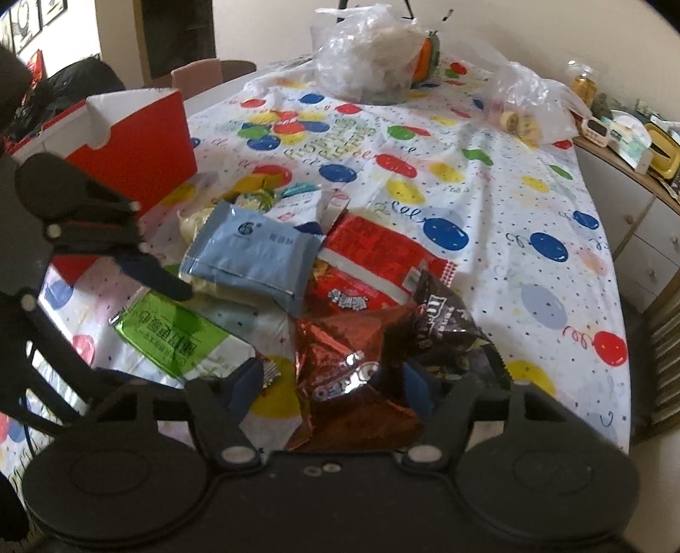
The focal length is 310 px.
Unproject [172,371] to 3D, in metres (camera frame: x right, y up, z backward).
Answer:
(-0.096, -0.049, -0.169)

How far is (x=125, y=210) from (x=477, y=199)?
13.05 inches

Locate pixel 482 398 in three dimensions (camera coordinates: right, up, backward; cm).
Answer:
(4.2, -3.1, -7.8)

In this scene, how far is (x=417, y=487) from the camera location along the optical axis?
0.047 m

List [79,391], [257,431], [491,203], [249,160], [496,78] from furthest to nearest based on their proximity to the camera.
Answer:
[496,78] → [249,160] → [491,203] → [257,431] → [79,391]

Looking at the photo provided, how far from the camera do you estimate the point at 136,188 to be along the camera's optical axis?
26.7cm

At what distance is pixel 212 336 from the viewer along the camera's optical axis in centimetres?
18.4

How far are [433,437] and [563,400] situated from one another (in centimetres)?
19.6

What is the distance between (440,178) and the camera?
342 mm

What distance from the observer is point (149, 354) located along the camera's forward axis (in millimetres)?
175

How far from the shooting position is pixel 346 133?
40.7 cm

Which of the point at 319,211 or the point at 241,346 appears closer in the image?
the point at 241,346

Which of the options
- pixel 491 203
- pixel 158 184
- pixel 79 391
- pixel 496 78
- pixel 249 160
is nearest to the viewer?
pixel 79 391

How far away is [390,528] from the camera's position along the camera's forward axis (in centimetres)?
3.9

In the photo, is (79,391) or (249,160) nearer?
(79,391)

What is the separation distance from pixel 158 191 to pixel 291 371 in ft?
0.823

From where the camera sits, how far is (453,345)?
172mm

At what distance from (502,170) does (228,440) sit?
1.484 ft

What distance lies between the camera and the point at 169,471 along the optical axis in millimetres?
47

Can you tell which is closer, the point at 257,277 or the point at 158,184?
the point at 257,277

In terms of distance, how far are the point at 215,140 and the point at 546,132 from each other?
55.1cm

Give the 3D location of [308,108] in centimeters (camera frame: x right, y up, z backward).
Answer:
(-4.1, 30.3, -47.0)

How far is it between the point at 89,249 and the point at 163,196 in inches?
8.02
